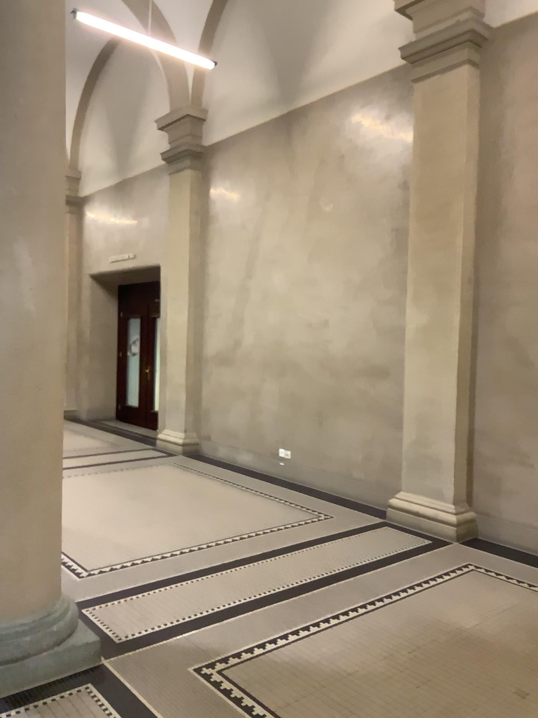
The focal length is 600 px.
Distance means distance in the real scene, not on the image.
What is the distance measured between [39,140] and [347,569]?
10.8 ft

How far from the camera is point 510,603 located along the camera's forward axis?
3.75m

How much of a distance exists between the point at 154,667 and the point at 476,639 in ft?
5.63

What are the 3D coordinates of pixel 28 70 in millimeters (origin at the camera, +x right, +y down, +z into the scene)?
(-1098, -1285, 2758)

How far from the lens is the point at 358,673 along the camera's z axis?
9.55ft

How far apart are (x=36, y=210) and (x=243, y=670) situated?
239 centimetres

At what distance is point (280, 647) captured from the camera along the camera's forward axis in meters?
3.12

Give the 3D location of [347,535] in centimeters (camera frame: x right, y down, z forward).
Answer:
(66, 152, 496)

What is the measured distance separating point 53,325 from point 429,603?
2.74 meters

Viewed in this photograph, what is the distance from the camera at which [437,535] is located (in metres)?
4.99

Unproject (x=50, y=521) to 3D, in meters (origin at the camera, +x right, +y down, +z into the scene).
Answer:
(-1.06, 0.83, 2.93)

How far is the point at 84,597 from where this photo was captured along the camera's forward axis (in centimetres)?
363

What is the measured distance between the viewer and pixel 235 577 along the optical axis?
3996 millimetres

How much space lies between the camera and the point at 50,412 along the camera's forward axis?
289cm

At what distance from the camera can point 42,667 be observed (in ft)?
9.14

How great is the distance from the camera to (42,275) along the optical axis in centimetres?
282
